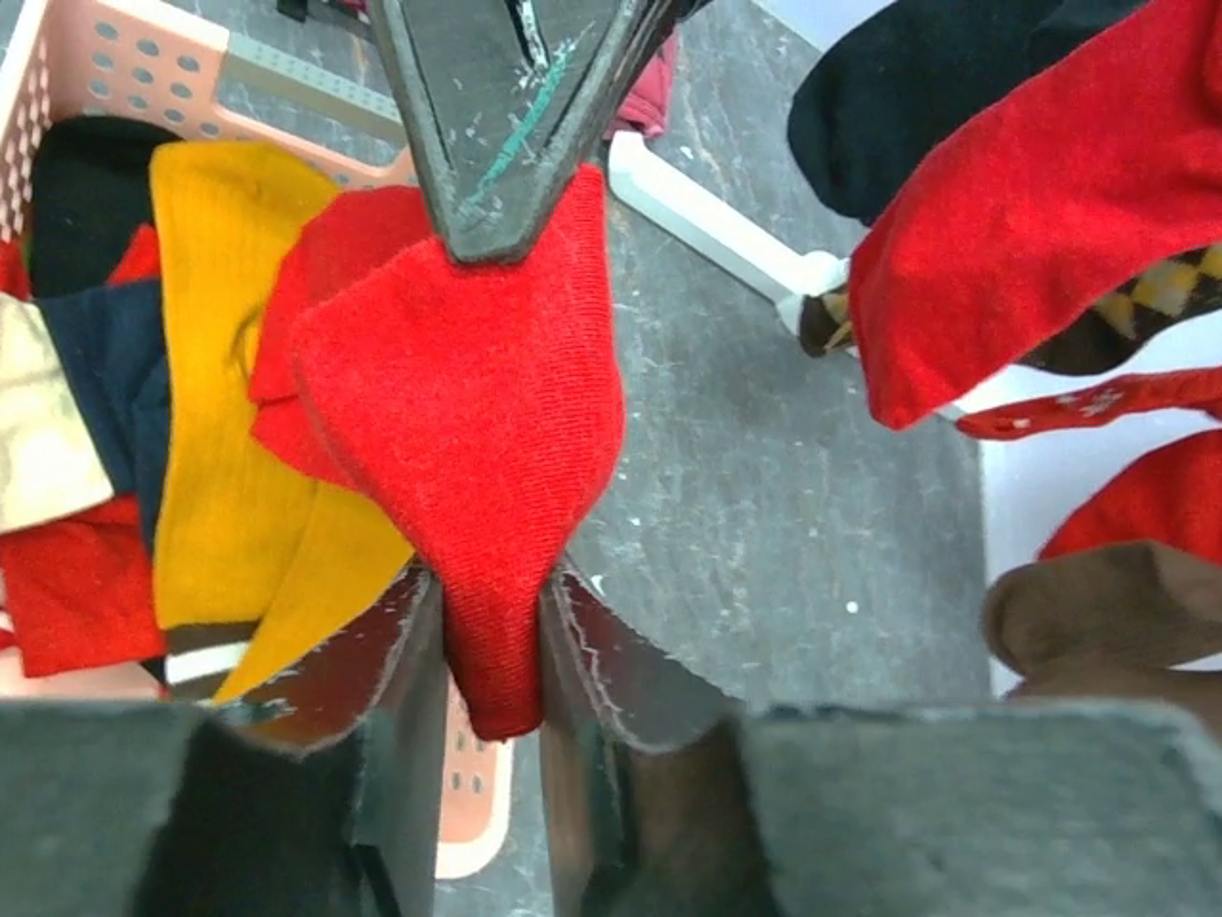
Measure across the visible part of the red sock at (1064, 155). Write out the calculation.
Actual span ≈ 5.9 cm
Endpoints: (1027, 83), (1127, 277)
Apparent span = √((1127 − 1027)² + (277 − 83)²) = 218 px
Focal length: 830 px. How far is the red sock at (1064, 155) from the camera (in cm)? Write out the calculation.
Distance from the camera = focal length × actual span / apparent span = 830 × 5.9 / 218 = 22.5 cm
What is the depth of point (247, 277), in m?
0.334
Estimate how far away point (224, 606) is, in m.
0.303
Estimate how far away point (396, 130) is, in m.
0.350
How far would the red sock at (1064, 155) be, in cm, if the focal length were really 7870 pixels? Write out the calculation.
Distance from the camera = focal length × actual span / apparent span = 7870 × 5.9 / 218 = 213.0 cm
